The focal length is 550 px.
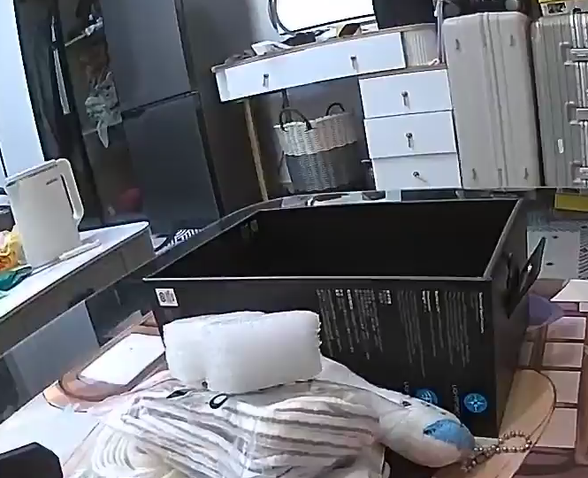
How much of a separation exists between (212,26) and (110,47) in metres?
0.543

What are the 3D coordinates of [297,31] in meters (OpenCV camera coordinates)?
(-0.012, -0.966, 2.405)

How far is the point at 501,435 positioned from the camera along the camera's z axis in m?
0.211

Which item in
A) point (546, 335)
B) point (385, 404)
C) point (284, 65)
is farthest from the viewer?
point (284, 65)

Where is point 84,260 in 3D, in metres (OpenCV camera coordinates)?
(-0.449, 0.031, 1.105)

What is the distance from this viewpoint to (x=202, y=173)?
247.1 cm

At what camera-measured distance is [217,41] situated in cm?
242.3

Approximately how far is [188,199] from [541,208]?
2156mm

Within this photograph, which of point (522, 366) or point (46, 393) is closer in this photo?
point (522, 366)

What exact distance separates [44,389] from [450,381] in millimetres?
293

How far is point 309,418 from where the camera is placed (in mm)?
162

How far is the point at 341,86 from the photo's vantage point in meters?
2.444

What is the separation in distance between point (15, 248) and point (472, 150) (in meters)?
1.520

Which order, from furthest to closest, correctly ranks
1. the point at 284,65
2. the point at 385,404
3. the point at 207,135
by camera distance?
the point at 207,135 > the point at 284,65 > the point at 385,404

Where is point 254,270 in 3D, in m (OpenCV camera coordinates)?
(-0.026, 0.020, 0.361)

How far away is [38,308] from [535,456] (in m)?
0.995

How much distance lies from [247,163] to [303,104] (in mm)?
386

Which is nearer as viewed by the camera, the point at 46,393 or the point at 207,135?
the point at 46,393

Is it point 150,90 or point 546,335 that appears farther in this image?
point 150,90

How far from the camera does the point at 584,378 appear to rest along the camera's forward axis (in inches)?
9.17

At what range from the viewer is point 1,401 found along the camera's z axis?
0.357m

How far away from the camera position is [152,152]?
2.590m

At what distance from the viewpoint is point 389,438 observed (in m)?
0.194
